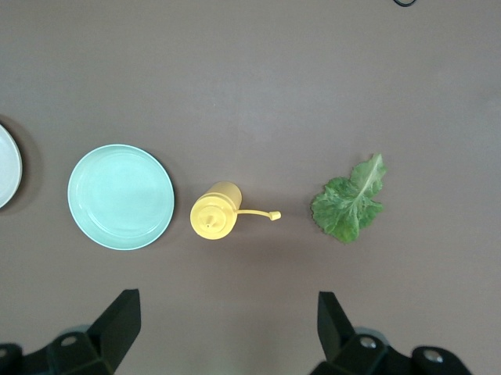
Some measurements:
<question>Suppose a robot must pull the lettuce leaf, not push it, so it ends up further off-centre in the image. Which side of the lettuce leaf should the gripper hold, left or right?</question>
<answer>right</answer>
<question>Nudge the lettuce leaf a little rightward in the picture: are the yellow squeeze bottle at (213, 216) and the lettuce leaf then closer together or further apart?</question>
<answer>further apart</answer>
